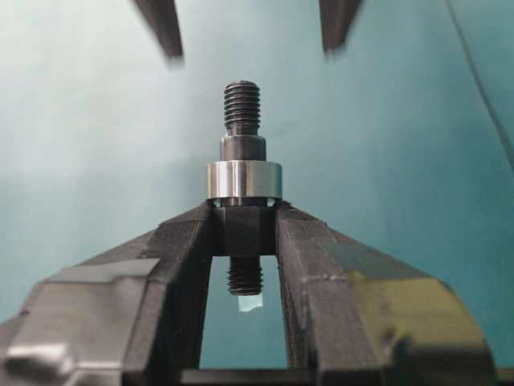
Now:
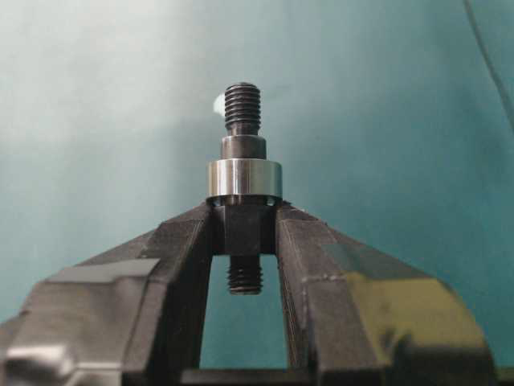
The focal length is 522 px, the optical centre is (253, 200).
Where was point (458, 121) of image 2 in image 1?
[460, 158]
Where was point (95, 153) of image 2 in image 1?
[107, 185]
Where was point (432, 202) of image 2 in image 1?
[435, 236]
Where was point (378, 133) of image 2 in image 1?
[382, 170]
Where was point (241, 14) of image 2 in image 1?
[250, 56]
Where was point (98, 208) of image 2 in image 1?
[109, 238]
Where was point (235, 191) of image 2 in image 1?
moved
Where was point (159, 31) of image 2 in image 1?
[172, 71]
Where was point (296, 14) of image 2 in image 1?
[303, 57]
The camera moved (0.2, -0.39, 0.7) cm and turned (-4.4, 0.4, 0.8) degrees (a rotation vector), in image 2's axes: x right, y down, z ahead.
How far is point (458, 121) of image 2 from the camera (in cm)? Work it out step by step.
Match in image 1: (460, 158)
Lens distortion: small
Corrected for the turn = (460, 158) rotated by (4.4, -0.4, -0.8) degrees = (457, 115)
Disparity in y = 115 - 121 = -6 px, too small to triangulate
Depth ≈ 25.3 cm
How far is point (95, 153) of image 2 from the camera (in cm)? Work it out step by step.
Match in image 1: (107, 185)
Lens distortion: small
Corrected for the turn = (107, 185) rotated by (4.4, -0.4, -0.8) degrees = (102, 147)
Disparity in x = 102 - 95 = 7 px, too small to triangulate
Depth ≈ 26.5 cm
